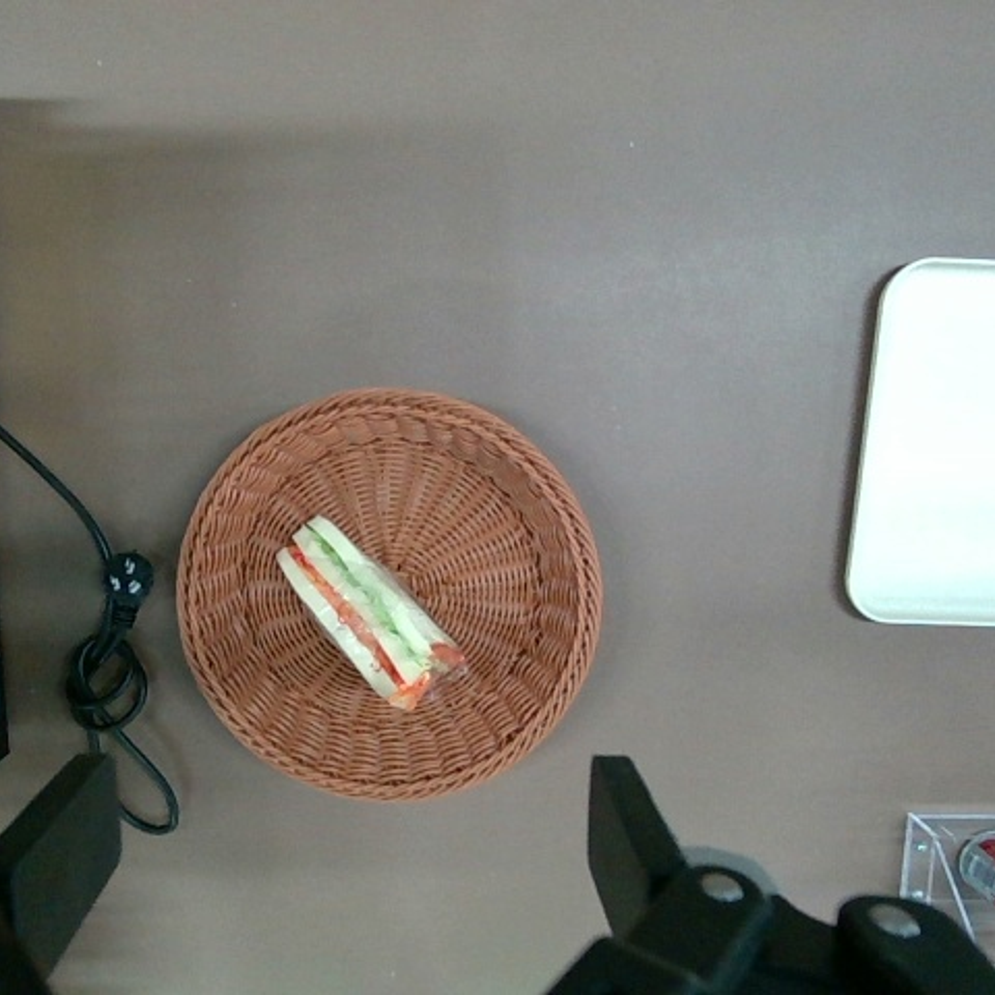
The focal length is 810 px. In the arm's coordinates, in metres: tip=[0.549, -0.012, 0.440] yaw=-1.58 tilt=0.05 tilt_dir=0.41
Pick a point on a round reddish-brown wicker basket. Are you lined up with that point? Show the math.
Round reddish-brown wicker basket: pixel (425, 477)
Going straight down, the gripper lands at: (411, 509)
Gap right in the image ≈ 0.010 m
Gap up in the image ≈ 0.023 m
Image right, in the arm's axes = (cos(yaw), sin(yaw)) = (cos(-1.58), sin(-1.58)) = (-0.009, -1.000)
Image up, in the arm's axes = (-sin(yaw), cos(yaw)) = (1.000, -0.009)
Move = gap right × image right + gap up × image up = 0.010 × (-0.009, -1.000) + 0.023 × (1.000, -0.009) = (0.023, -0.010) m
New position = tip + move = (0.549, -0.012) + (0.023, -0.010) = (0.572, -0.022) m
Distance to move = √(0.023² + (-0.010)²) = 0.025 m
Lined up (within 0.02 m)? 0.025 ≥ 0.02, so no
